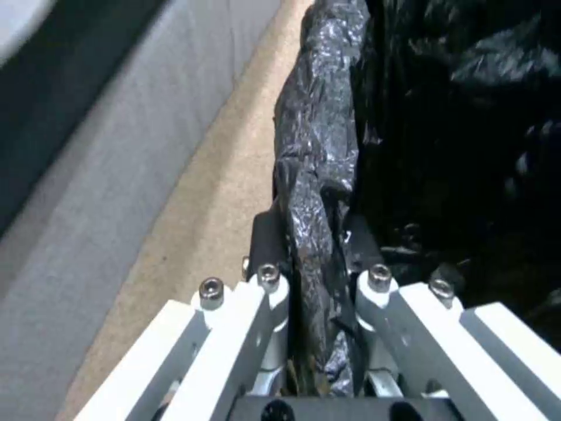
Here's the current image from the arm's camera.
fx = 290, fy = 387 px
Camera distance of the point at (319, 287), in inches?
3.6 inches
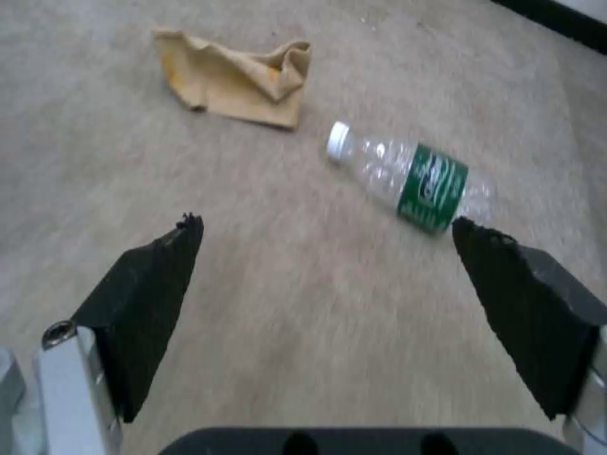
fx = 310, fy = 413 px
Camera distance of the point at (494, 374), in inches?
10.3 inches
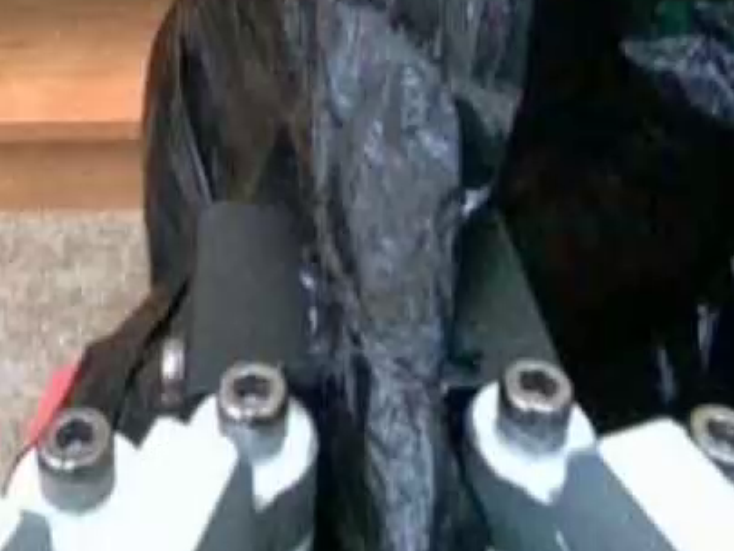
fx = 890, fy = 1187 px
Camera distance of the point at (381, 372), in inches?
3.8 inches
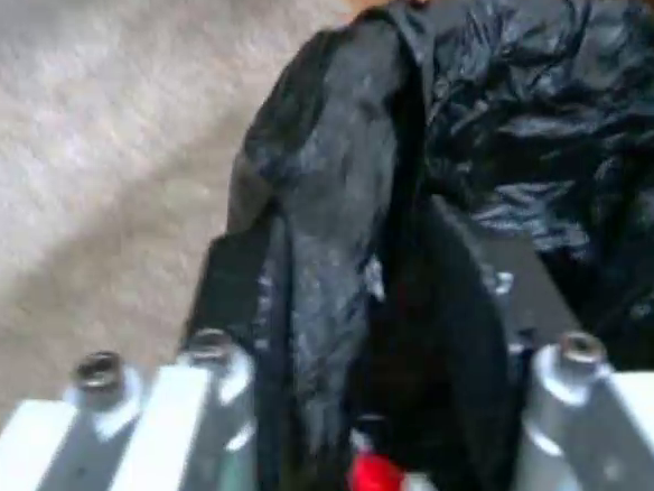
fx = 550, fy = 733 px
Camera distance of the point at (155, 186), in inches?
17.2 inches
